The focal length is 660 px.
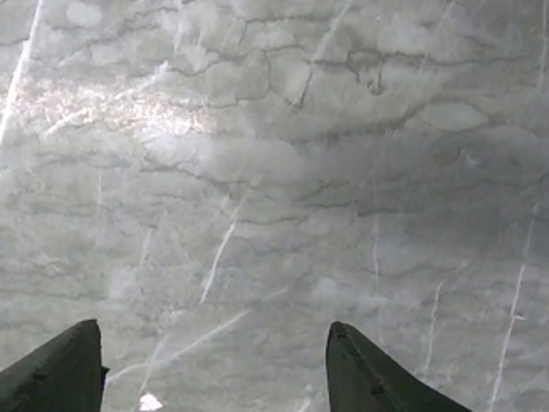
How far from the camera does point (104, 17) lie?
18.1 cm

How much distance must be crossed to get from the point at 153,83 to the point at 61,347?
91 mm

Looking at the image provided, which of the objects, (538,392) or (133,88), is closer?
(133,88)

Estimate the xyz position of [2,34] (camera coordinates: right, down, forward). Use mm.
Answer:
(-77, -49, 186)

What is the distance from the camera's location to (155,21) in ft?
0.591

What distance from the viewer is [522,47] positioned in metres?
0.172

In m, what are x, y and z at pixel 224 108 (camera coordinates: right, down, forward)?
(-0.014, -0.027, 0.187)

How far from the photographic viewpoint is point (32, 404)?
0.094 meters

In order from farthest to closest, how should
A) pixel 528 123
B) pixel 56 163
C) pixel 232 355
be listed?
pixel 232 355 > pixel 56 163 > pixel 528 123

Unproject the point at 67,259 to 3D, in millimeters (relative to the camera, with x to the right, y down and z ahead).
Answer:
(-68, 18, 213)

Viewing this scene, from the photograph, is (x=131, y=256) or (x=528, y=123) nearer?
(x=528, y=123)

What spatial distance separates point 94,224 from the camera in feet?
0.679

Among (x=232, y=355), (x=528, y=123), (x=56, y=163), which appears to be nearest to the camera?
(x=528, y=123)

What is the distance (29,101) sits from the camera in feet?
0.634

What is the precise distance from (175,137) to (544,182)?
0.340 ft

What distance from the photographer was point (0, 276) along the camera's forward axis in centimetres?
21.9

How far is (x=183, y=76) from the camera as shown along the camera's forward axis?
0.185 metres

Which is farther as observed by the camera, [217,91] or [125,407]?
[125,407]

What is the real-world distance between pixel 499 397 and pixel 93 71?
162mm

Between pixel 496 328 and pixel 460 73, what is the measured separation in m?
0.079

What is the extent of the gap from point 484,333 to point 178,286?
0.097 m

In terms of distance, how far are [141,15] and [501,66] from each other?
0.311 ft

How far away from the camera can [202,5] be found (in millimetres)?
177
